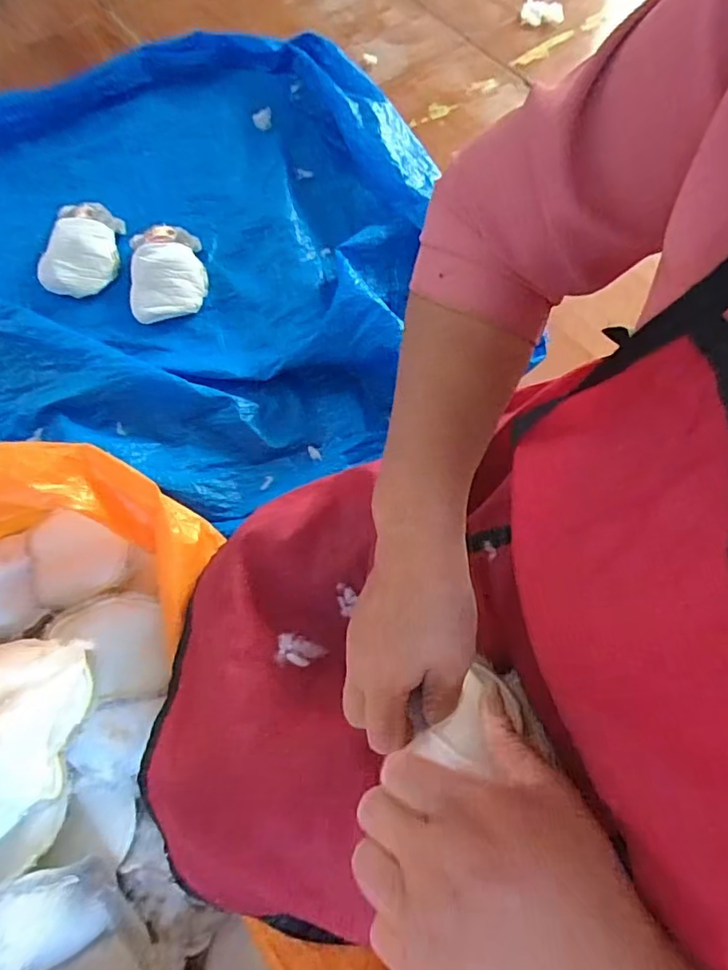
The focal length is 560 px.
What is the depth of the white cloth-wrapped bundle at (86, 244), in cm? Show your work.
Edge pixels: (81, 203), (80, 299)
Physical span ≈ 16.7 cm
Apparent span = sqrt((81 - 80)^2 + (299 - 203)^2) = 96 px
Depth = focal length * physical span / apparent span = 560 * 16.7 / 96 = 97.4 cm
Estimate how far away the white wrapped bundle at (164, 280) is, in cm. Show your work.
Edge pixels: (161, 224), (161, 322)
Physical span ≈ 17.1 cm
Apparent span = 322 - 224 = 98 px
Depth = focal length * physical span / apparent span = 560 * 17.1 / 98 = 97.7 cm
